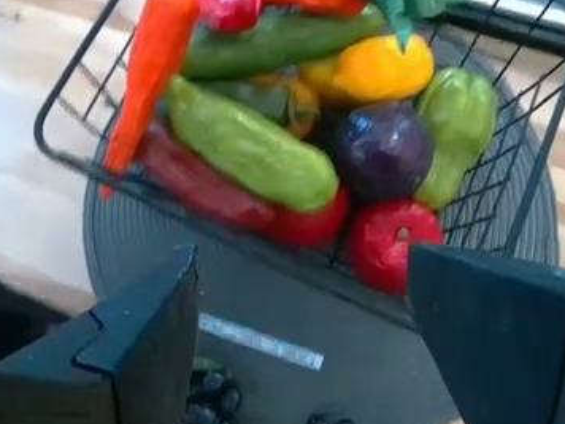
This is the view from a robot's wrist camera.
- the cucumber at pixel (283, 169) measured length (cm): 12.2
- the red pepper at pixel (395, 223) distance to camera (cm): 34.3
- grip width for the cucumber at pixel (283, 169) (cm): 4.2
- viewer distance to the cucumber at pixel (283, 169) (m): 0.310
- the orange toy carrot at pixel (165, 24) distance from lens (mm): 308
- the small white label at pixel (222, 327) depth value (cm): 39.1
